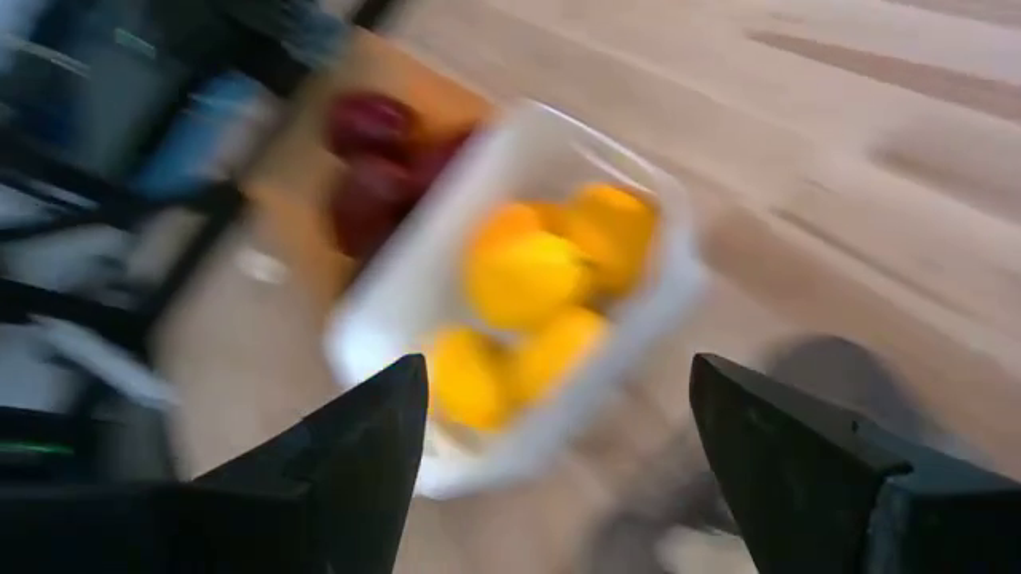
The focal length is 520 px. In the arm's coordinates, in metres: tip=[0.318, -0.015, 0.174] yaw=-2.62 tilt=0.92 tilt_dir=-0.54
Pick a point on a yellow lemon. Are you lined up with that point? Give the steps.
Yellow lemon: pixel (547, 356)
Where the gripper would land if it went straight down: (749, 456)
Offset right in the image: about -0.082 m
Offset up in the image: about 0.050 m
Image right, in the arm's axes = (cos(yaw), sin(yaw)) = (cos(-2.62), sin(-2.62)) = (-0.867, -0.498)
Image up, in the arm's axes = (-sin(yaw), cos(yaw)) = (0.498, -0.867)
Move = offset right * image right + offset up * image up = -0.082 * (-0.867, -0.498) + 0.050 * (0.498, -0.867) = (0.096, -0.003) m
Goal = tip + move = (0.318, -0.015) + (0.096, -0.003) = (0.414, -0.018) m
Distance to move = sqrt(0.096^2 + (-0.003)^2) = 0.096 m
Lined up (within 0.02 m)? 0.096 >= 0.02, so no
